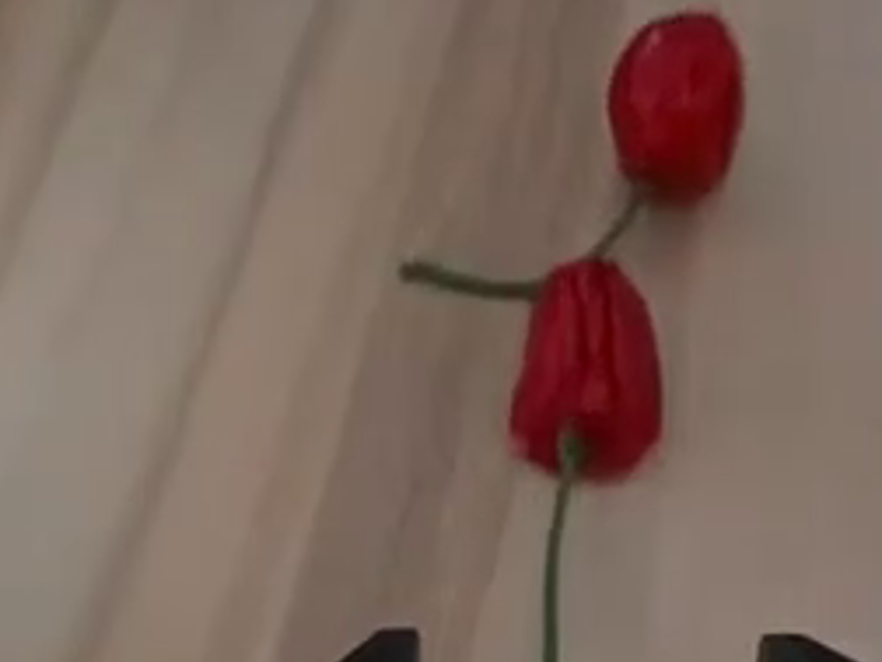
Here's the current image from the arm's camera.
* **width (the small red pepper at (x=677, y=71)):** 0.7 in
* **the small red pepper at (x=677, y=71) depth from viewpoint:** 6.4 in
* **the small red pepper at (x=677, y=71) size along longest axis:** 1.0 in
